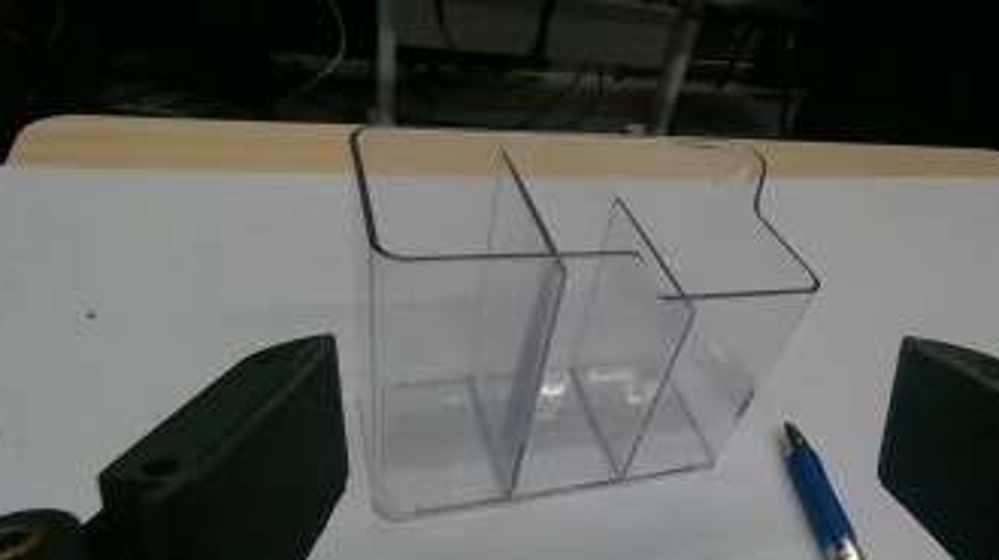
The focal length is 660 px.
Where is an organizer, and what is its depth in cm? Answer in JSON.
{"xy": [588, 295], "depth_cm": 16.3}
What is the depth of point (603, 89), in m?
2.139
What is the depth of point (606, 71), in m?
2.161
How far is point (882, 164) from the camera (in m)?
0.548
